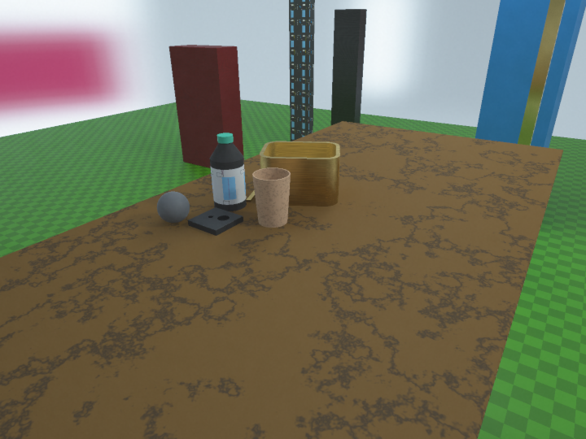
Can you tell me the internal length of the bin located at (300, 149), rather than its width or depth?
14.7 centimetres
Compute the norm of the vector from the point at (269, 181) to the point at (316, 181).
13.9 centimetres
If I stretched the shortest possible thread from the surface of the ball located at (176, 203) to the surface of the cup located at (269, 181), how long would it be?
12.6 centimetres
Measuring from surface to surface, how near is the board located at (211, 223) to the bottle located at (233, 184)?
1.1 centimetres
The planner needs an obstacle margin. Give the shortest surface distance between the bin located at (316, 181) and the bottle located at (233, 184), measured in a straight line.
3.3 centimetres
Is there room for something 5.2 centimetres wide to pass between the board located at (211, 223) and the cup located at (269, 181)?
No
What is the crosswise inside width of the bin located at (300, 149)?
11.1 centimetres
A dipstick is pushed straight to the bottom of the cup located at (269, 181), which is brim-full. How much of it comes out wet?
8.8 centimetres
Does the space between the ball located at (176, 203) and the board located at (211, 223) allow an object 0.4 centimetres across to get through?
Yes
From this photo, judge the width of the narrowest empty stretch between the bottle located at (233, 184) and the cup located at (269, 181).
5.3 centimetres
